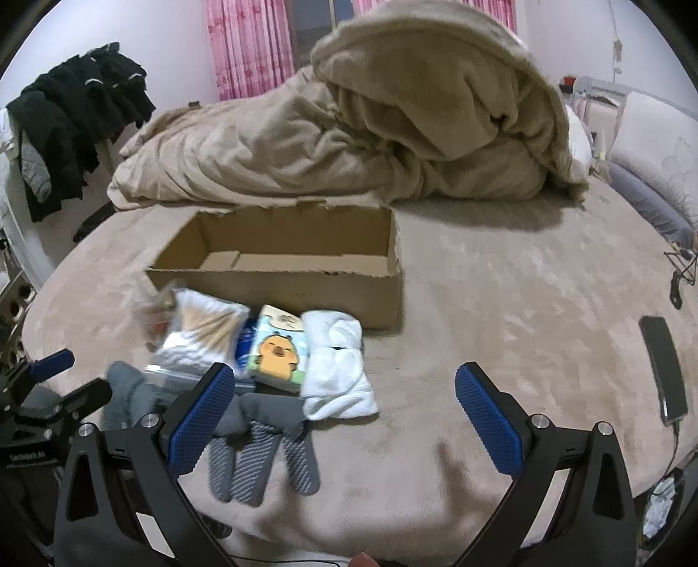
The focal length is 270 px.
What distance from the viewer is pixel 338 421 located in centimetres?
18.7

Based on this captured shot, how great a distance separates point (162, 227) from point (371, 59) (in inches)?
19.70

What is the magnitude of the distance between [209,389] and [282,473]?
0.13 m

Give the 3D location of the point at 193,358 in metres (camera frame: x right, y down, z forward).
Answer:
(-0.114, 0.054, 0.174)

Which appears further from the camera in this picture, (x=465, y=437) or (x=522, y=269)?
(x=522, y=269)

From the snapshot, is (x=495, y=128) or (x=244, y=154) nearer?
(x=495, y=128)

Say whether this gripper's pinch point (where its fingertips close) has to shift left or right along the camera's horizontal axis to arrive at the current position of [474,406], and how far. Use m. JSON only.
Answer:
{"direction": "right", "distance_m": 0.049}

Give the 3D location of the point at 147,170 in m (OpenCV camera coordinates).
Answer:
(-0.522, -0.306, 0.520)

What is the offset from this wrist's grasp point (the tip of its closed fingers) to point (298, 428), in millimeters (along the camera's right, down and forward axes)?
(-34, 64, 39)

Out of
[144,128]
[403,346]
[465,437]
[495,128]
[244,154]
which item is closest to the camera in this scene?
[465,437]

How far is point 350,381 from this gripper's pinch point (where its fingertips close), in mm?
59

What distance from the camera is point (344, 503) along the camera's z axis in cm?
14.2

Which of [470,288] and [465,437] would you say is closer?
[465,437]

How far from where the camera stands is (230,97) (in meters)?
2.22

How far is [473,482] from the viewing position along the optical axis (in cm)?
13.6

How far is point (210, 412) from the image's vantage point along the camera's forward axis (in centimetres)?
8.3

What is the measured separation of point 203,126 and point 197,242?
0.42m

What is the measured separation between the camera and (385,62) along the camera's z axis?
25.7 centimetres

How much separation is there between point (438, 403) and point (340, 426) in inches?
3.06

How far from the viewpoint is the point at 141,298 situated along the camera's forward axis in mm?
215

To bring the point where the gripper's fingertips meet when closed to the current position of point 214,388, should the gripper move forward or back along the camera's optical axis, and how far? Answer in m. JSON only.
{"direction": "back", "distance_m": 0.040}

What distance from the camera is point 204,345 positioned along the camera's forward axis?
18.3 centimetres

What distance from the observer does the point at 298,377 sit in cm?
19.6

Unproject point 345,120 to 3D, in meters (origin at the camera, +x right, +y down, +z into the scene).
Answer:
(0.002, -0.287, 0.403)

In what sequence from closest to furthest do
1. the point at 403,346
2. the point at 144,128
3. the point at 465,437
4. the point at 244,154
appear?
the point at 465,437 < the point at 403,346 < the point at 244,154 < the point at 144,128

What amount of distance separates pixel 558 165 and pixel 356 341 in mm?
549

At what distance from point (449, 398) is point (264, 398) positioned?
0.468 feet
